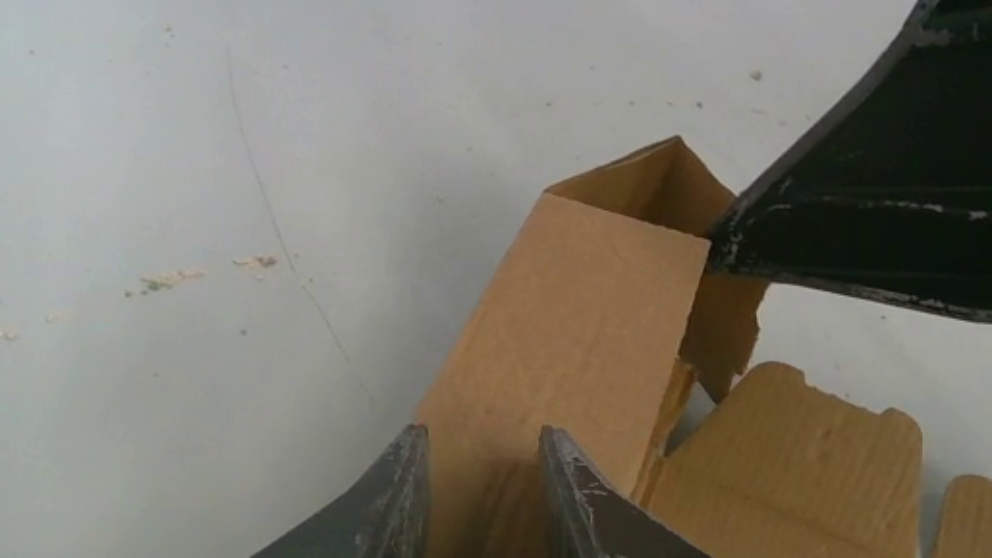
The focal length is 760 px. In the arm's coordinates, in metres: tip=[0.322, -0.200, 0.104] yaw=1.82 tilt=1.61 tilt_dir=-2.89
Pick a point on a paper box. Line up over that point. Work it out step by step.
Paper box: pixel (593, 307)
Spot straight below the gripper: (477, 437)
Gap right in the image ~ 0.029 m
Gap up in the image ~ 0.039 m
Image right, in the arm's axes = (cos(yaw), sin(yaw)) = (cos(1.82), sin(1.82)) = (-0.247, 0.969)
Image up, in the arm's axes = (-sin(yaw), cos(yaw)) = (-0.969, -0.247)
Move = gap right * image right + gap up * image up = 0.029 * (-0.247, 0.969) + 0.039 * (-0.969, -0.247) = (-0.045, 0.018) m
New position = tip + move = (0.322, -0.200) + (-0.045, 0.018) = (0.277, -0.182) m
Length of the move = sqrt((-0.045)**2 + 0.018**2) = 0.048 m
Already lined up (within 0.02 m)? 0.048 >= 0.02, so no
